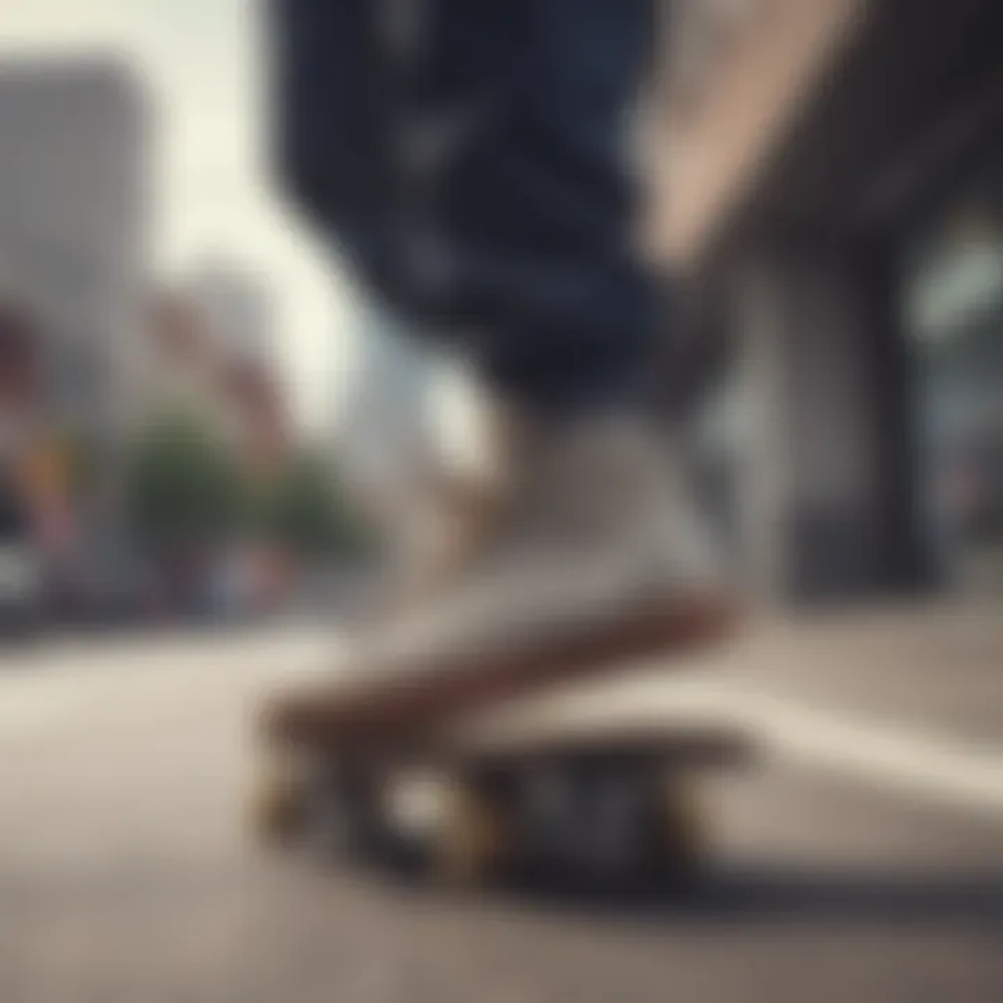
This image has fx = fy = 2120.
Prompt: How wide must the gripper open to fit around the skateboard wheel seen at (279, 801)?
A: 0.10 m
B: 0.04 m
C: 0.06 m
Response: B

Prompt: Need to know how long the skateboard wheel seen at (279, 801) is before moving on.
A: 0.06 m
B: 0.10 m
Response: A

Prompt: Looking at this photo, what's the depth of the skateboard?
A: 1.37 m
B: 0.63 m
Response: A

